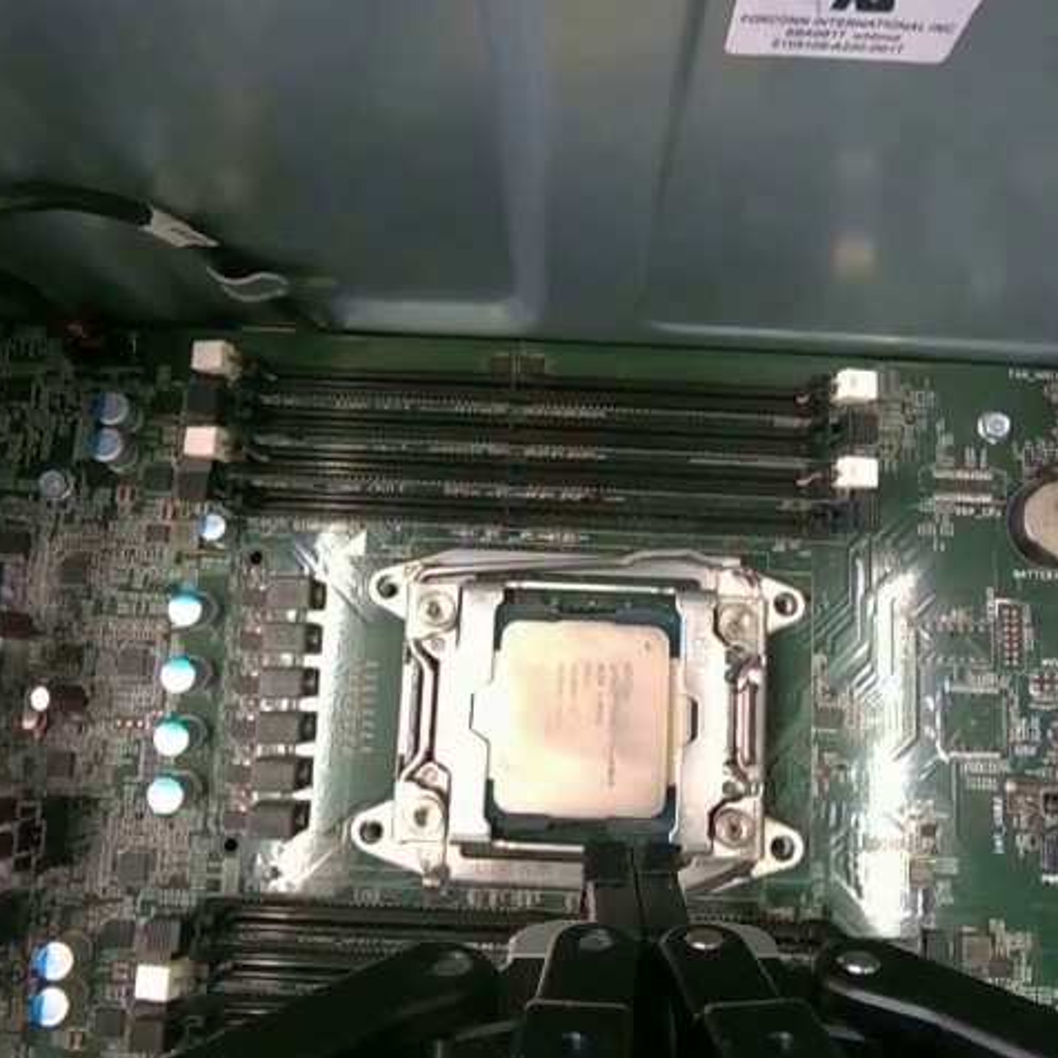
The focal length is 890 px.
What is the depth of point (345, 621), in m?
0.207
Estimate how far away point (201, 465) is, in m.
0.198
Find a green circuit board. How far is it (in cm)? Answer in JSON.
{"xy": [952, 679], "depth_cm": 20.8}
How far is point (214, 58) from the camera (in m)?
0.129
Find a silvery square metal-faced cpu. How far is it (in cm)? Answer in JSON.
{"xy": [587, 690], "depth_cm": 19.8}
